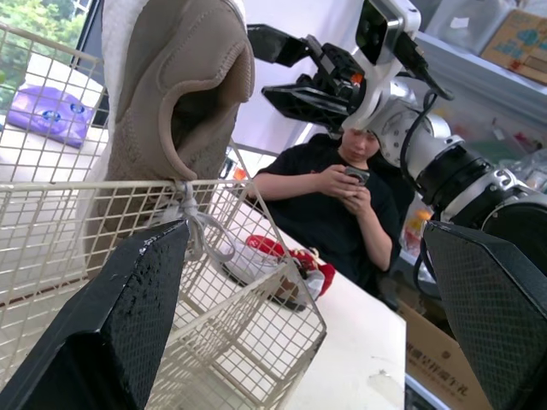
farther from viewpoint pixel (127, 389) vs pixel (161, 78)	Pixel (161, 78)
pixel (516, 371) z distance from camera	6.3 cm
pixel (516, 371) distance from pixel (260, 253)	43.0 cm
